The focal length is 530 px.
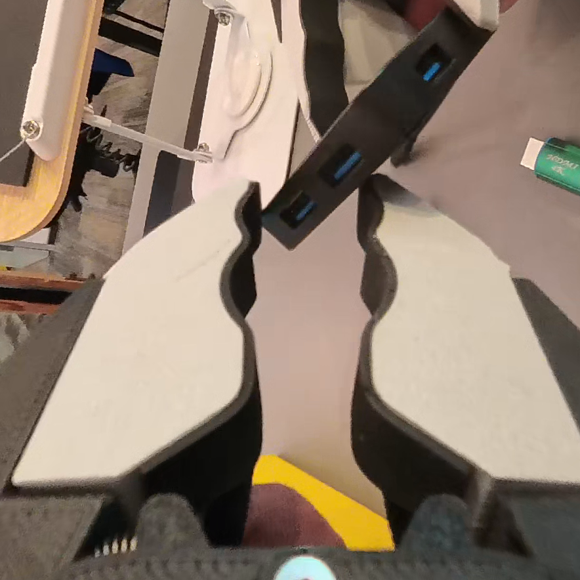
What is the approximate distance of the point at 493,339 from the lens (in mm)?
81

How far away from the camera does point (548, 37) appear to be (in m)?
0.24

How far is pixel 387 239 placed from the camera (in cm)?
10.1

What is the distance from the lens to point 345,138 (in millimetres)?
108

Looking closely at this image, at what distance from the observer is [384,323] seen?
8.4cm

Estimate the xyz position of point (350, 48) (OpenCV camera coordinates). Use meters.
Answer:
(0.023, -0.090, 0.185)

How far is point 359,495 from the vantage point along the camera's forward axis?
0.33m

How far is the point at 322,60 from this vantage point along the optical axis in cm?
17.6

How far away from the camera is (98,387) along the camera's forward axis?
0.252 feet

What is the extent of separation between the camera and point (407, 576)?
53mm

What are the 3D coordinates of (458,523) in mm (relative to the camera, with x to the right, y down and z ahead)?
(18, 25, 60)
